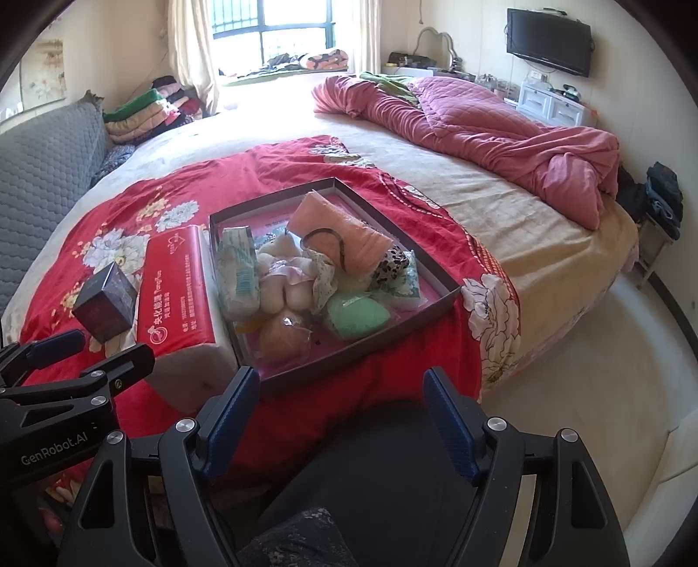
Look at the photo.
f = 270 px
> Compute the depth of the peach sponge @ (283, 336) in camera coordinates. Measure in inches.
8.5 inches
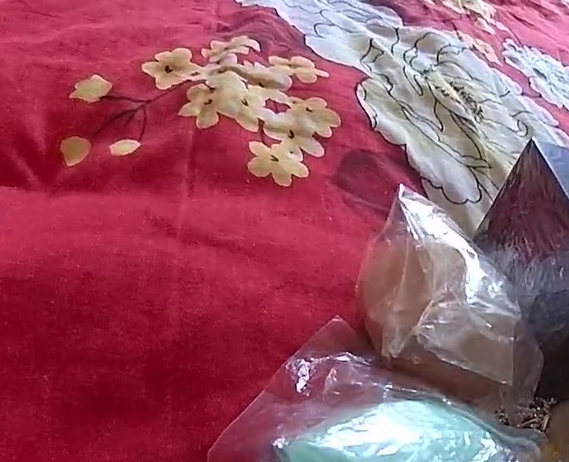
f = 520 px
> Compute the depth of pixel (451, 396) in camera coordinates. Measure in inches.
4.8 inches
